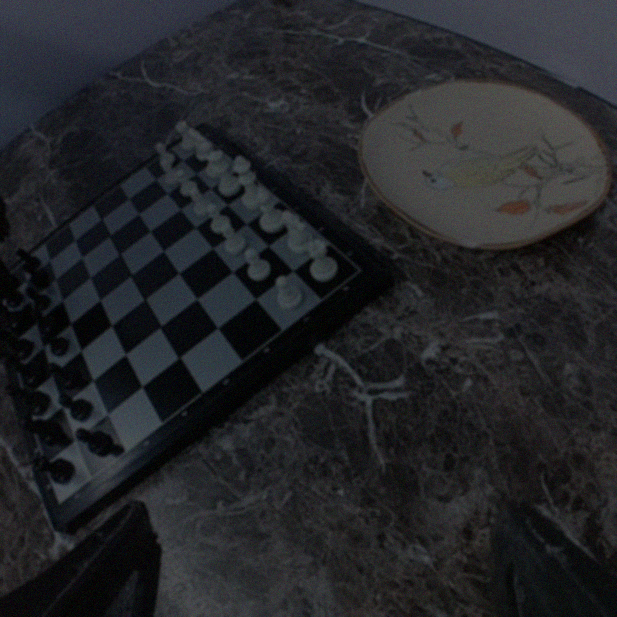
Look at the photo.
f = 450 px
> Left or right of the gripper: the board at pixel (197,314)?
Left.
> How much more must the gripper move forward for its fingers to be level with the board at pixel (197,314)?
8.1 in.
